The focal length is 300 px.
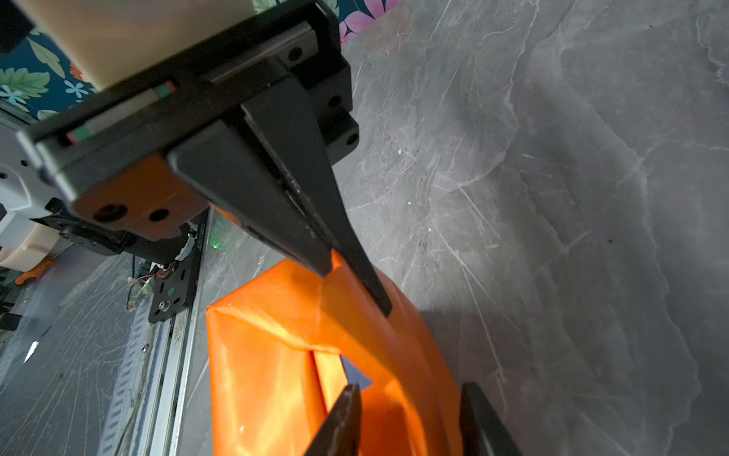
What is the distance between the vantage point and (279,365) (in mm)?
127

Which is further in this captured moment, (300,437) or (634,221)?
(634,221)

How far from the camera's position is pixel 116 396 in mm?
425

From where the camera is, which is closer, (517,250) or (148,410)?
(517,250)

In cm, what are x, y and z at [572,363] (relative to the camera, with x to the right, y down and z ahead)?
(13.3, 8.1, 17.5)

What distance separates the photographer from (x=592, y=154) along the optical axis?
8.63 inches

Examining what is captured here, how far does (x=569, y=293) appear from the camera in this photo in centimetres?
19.1

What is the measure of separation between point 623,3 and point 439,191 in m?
0.25

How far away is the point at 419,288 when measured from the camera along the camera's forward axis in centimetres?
25.7

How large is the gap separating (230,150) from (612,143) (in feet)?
0.88

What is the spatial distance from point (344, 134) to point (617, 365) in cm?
20.3

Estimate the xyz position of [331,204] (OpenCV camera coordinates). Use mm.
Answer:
(-10, -8, 107)

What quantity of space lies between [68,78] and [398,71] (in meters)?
0.60

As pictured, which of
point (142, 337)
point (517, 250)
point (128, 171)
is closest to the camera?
point (128, 171)

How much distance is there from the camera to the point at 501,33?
335 mm

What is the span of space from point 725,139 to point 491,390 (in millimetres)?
231

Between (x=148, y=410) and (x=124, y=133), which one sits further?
(x=148, y=410)

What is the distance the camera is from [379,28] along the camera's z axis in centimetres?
49.4

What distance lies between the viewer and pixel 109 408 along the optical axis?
420 mm

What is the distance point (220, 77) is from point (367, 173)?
10.05 inches

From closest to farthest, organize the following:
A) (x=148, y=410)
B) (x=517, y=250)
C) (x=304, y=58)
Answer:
(x=304, y=58) → (x=517, y=250) → (x=148, y=410)

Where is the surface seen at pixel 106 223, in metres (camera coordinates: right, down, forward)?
(-0.077, -0.002, 0.104)

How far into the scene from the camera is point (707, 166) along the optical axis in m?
0.17
